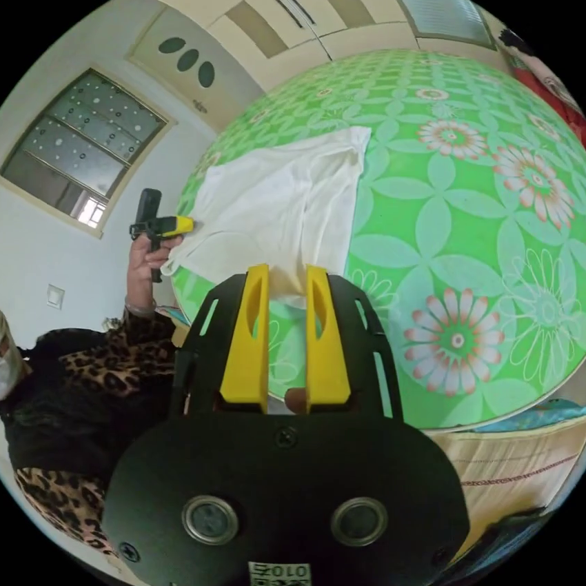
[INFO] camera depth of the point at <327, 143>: 0.23 meters
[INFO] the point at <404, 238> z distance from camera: 0.15 meters
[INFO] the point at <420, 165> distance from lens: 0.16 meters
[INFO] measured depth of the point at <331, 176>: 0.20 meters
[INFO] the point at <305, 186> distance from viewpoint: 0.22 meters
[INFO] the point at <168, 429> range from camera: 0.04 meters
